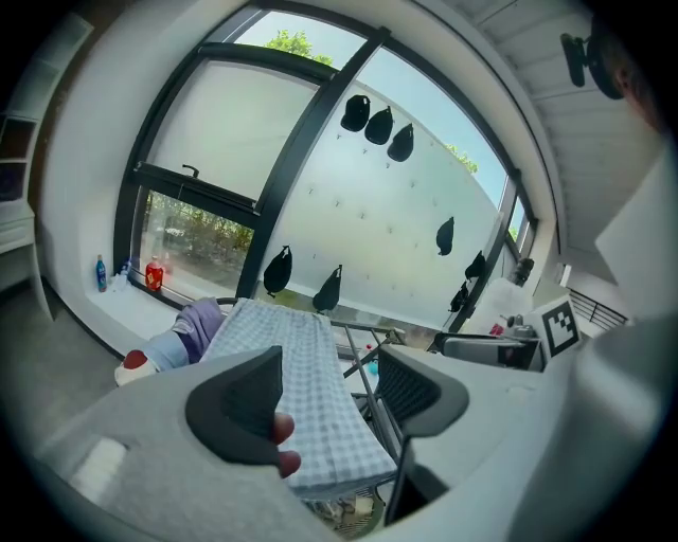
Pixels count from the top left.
Tell me the distance from the viewpoint to the point at (249,361). In inches, please. -> 2.5 in
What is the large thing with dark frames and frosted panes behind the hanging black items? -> It is a large window.
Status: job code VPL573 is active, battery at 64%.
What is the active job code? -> The active job code is VPL573.
If I'm looking through this camera, how far away is the point at (305,281), in inches? -> 34.9 in
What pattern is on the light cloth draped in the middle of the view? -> A checked pattern
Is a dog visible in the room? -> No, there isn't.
